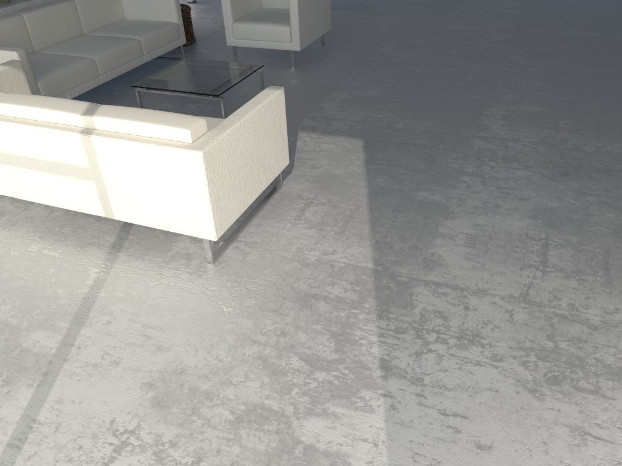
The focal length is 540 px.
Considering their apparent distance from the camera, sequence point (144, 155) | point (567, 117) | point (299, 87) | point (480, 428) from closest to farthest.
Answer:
point (480, 428) → point (144, 155) → point (567, 117) → point (299, 87)

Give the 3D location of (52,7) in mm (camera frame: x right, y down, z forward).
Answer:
(-2114, -1845, 4405)

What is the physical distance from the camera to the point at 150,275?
246 cm

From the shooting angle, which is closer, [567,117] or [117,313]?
[117,313]

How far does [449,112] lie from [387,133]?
0.58 m

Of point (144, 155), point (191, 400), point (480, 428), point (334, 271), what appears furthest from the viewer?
point (334, 271)

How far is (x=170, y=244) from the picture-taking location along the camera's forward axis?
2659 mm

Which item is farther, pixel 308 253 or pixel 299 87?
pixel 299 87

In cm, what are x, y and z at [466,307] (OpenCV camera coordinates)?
(63, 31, 220)

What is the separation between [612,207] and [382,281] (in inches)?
53.0

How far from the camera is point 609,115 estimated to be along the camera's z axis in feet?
12.2

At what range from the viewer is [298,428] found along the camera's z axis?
69.3 inches

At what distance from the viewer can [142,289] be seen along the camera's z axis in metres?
2.38

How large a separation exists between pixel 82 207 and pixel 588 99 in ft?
11.7

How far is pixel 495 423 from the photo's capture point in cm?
174

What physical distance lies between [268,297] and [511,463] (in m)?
1.12

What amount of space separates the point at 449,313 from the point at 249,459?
977 mm

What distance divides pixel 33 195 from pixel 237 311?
130cm

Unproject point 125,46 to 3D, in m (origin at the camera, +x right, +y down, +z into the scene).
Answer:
(-1.52, -1.53, 4.41)

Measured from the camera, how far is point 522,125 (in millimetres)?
3653

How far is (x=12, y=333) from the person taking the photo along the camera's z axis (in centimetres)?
218

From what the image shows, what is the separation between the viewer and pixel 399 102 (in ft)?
13.4

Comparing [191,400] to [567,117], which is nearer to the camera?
[191,400]
